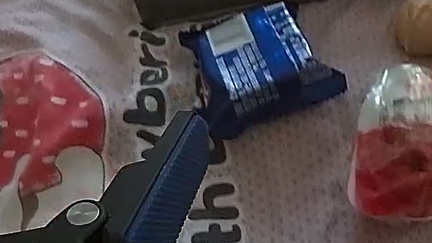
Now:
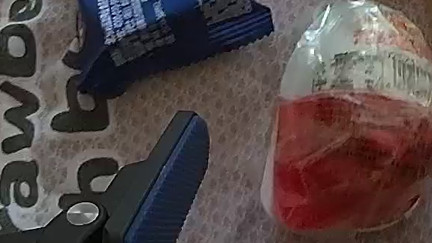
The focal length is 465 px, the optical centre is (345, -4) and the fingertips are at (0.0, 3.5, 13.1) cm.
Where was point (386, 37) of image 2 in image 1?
[427, 88]
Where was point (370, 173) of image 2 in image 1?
[419, 174]
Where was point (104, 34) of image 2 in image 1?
[229, 94]
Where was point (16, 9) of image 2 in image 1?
[146, 77]
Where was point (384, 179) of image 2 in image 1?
[428, 178]
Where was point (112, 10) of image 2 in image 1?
[232, 76]
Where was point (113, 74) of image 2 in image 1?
[233, 121]
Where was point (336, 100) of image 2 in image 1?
[395, 128]
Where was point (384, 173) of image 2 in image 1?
[428, 174]
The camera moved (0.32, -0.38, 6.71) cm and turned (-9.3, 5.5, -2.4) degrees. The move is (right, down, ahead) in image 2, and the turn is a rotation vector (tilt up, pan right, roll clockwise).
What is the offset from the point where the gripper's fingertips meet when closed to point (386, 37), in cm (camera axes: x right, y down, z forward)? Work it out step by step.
Match in image 1: (427, 88)
Lens distortion: too large to triangulate
Depth by eye: about 12.8 cm
Right of the camera = (x - centre x) * depth / focal length = (386 - 345) * 12.8 / 465 = 1.1 cm
Down from the camera = (y - centre y) * depth / focal length = (37 - (-4)) * 12.8 / 465 = 1.1 cm
From the fingertips = (right, down, depth) - fingertips = (1.1, 1.1, 12.8) - (0.0, 3.5, 13.1) = (1.1, -2.4, -0.3) cm
Between the fingers? no
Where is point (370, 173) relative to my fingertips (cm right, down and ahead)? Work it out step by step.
Match in image 1: (419, 174)
Lens distortion: too large to triangulate
Depth by eye: about 11.1 cm
Right of the camera: about 0.6 cm
Down from the camera: about 4.4 cm
From the fingertips = (right, down, depth) - fingertips = (0.6, 4.4, 11.1) - (0.0, 3.5, 13.1) = (0.6, 0.9, -2.0) cm
Between the fingers? yes
